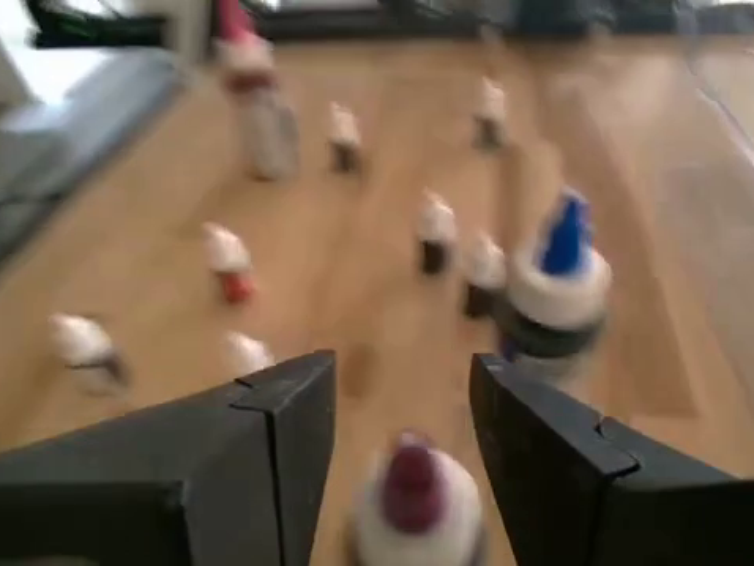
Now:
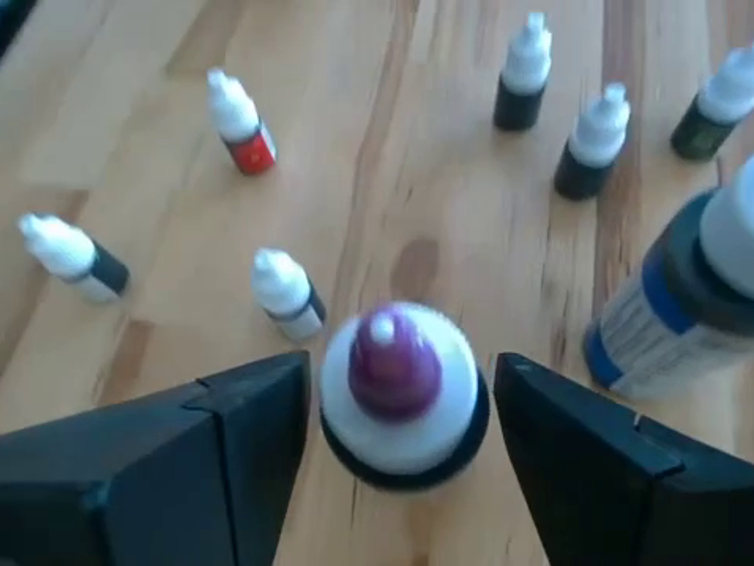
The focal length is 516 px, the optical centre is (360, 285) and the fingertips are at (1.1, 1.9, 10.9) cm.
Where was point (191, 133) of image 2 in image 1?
[189, 273]
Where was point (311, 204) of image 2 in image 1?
[278, 323]
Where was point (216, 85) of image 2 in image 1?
[209, 231]
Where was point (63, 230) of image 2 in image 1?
[89, 324]
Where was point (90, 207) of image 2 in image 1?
[106, 319]
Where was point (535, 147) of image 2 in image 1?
[447, 285]
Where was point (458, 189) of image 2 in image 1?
[390, 314]
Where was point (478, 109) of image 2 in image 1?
[403, 259]
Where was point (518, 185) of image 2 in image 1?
[436, 311]
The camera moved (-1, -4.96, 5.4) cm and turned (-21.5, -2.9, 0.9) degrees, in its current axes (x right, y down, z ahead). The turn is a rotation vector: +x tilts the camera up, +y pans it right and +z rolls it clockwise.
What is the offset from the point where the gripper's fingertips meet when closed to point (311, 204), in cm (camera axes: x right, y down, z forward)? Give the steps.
Match in image 1: (278, 323)
Lens distortion: small
Without the rotation = (278, 323) rotated by (21.5, 2.9, -0.9) degrees = (301, 126)
Shift in y = 126 − 204 = -78 px
Pixels from centre = 126 − 285 = -159 px
Depth = (focal length × move down − pixels from centre × move ahead) / shift = (516 × (-4.96) − (-159) × 5.4) / (-78) = (-2559.36 − (-858.6)) / (-78) = -1700.76 / (-78) = 21.8 cm
Right of the camera = (x − centre x) × depth / focal length = (311 − 360) × 21.8 / 516 = -2.1 cm
Down from the camera = (y − centre y) × depth / focal length = (204 − 285) × 21.8 / 516 = -3.4 cm
Offset = (right, down, depth) − fingertips = (-2.1, -3.4, 21.8) − (1.1, 1.9, 10.9) = (-3.2, -5.3, 10.9) cm
Between the fingers? no
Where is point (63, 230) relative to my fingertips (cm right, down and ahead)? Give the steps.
Match in image 1: (89, 324)
Lens distortion: small
Without the rotation = (89, 324) rotated by (21.5, 2.9, -0.9) degrees = (110, 131)
Shift in y = 131 − 230 = -99 px
Pixels from centre = 131 − 285 = -154 px
Depth = (focal length × move down − pixels from centre × move ahead) / shift = (516 × (-4.96) − (-154) × 5.4) / (-99) = (-2559.36 − (-831.6)) / (-99) = -1727.76 / (-99) = 17.5 cm
Right of the camera = (x − centre x) × depth / focal length = (63 − 360) × 17.5 / 516 = -10.1 cm
Down from the camera = (y − centre y) × depth / focal length = (230 − 285) × 17.5 / 516 = -1.9 cm
Offset = (right, down, depth) − fingertips = (-10.1, -1.9, 17.5) − (1.1, 1.9, 10.9) = (-11.2, -3.8, 6.6) cm
Between the fingers? no
